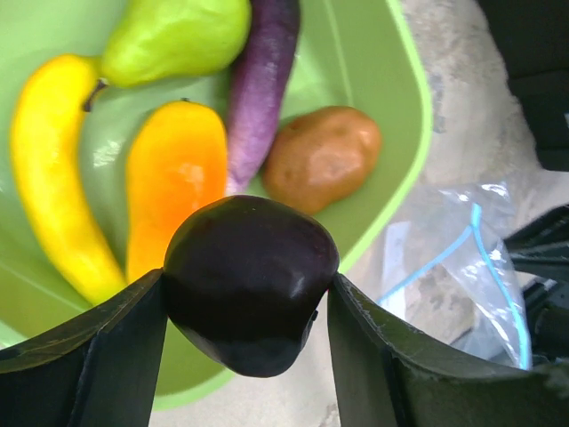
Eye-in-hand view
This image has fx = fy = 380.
Is pixel [246, 286] set back farther from the camera than pixel [528, 92]? Answer: no
How far into the scene is pixel [386, 319], counting from the camera? Give it in mm. No need to be exact. Answer: ~96 mm
What depth would a depth sensor at the camera report for pixel [169, 57]? Give it in mm. No need to be exact. Answer: ~197 mm
Which of pixel [154, 323] and pixel [302, 398] is at the greater distance from the camera? Answer: pixel [302, 398]
Find the depth of pixel [234, 330]. Give it in mm. No need to be exact. Answer: ~121 mm
What's the as-the-crow-flies distance from pixel [154, 323] to pixel [302, 398]? Give it in mm. No need to be exact. Answer: ~269 mm
So how far is pixel [234, 330] from pixel [386, 319]? Give it in mm. No need to be exact. Answer: ~49 mm
